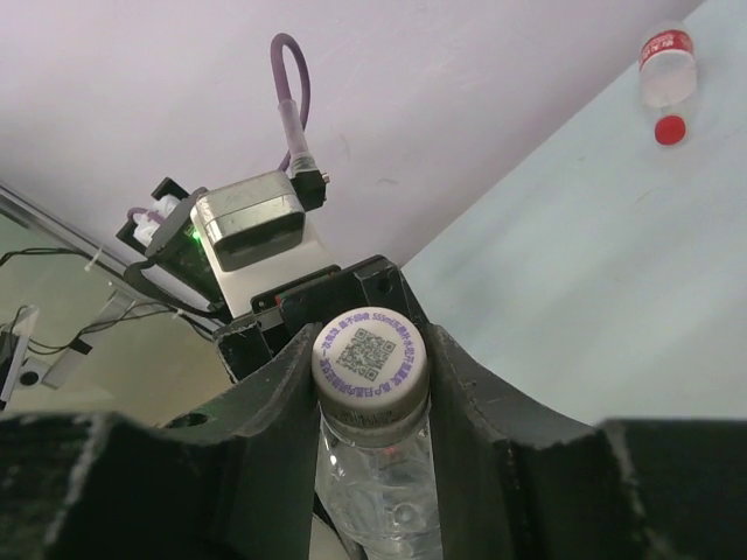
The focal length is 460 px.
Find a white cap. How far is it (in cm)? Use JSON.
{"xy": [369, 364], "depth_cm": 11.6}
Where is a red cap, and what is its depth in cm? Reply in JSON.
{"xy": [670, 131], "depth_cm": 54.5}
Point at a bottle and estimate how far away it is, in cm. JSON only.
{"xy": [668, 72], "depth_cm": 59.5}
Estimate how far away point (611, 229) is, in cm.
55.9
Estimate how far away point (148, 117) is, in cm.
65.9
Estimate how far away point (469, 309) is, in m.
0.643
